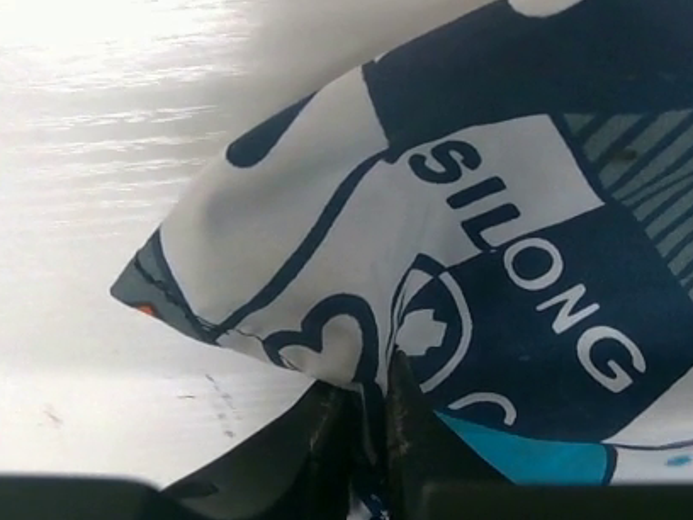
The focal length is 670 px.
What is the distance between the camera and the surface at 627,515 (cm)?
About 3.4 cm
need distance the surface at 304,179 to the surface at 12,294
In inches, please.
About 2.7 in
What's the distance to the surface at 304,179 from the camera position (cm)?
About 13.4 cm
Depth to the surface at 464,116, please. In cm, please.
About 12.7 cm
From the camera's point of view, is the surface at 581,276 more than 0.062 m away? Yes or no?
Yes
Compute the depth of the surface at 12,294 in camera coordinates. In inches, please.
About 5.9 in
